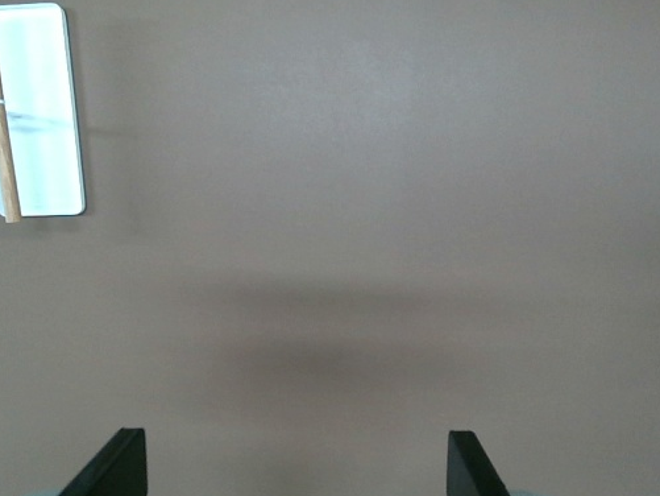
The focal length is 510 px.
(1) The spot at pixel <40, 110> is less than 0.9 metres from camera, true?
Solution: Yes.
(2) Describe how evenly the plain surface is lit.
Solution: Unevenly, with soft shadows
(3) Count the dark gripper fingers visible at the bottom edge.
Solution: Two
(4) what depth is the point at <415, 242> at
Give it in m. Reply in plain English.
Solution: About 0.588 metres from the camera.
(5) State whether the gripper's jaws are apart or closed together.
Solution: Apart
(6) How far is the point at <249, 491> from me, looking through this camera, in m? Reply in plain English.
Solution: Looks like 0.652 metres.
